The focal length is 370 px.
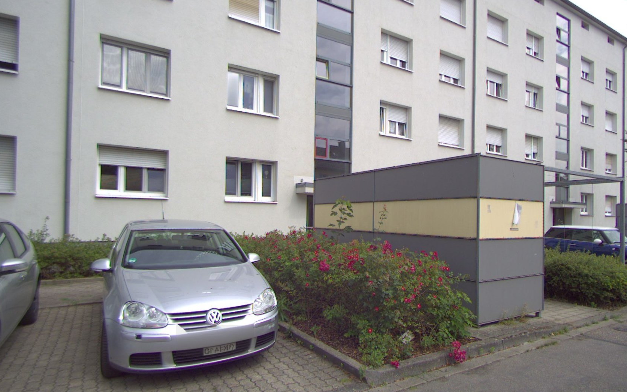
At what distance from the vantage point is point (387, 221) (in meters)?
6.34

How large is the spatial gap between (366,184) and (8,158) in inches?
344

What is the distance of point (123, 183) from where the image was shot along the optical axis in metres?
10.6

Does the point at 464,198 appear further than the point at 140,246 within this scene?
No

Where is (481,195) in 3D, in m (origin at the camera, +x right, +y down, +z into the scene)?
(2.29, -0.01, 4.92)

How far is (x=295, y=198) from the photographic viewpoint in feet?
42.1

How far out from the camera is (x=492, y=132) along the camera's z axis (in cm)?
1883

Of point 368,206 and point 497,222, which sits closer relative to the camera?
point 497,222

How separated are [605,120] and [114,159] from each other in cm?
3025

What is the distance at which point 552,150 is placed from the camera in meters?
21.4

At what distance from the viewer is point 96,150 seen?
33.5ft

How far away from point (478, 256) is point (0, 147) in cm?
1086

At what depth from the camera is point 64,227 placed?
951 centimetres

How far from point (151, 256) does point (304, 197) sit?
8.09 metres

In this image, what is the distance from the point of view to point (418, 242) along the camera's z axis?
5704 mm

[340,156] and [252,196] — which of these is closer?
[252,196]

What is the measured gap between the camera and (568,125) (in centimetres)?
2223

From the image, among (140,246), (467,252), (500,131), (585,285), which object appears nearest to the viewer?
(467,252)

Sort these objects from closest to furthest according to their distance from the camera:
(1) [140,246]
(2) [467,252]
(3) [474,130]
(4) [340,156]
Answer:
1. (2) [467,252]
2. (1) [140,246]
3. (4) [340,156]
4. (3) [474,130]

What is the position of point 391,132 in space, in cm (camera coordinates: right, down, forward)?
(329, -257, 1545)

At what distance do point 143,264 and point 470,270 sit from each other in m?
4.54

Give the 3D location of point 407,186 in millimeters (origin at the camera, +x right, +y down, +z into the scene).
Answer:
(1552, -152, 5968)

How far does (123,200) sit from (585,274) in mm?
10822
